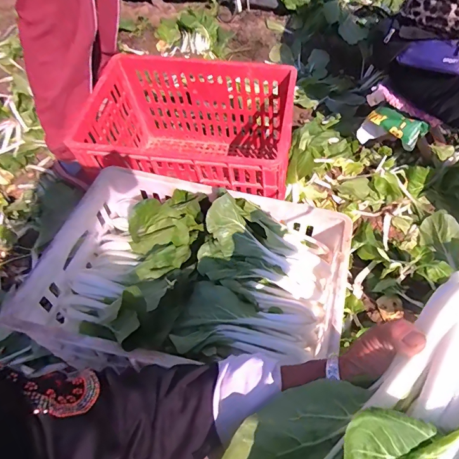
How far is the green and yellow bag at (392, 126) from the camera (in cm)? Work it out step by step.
Endpoints: (363, 121), (416, 144)
Real size ≈ 17.5 cm
Apparent size = √((416 − 363)² + (144 − 121)²) = 58 px
Focal length ≈ 360 px
Distance = focal length × real size / apparent size = 360 × 17.5 / 58 = 108.6 cm
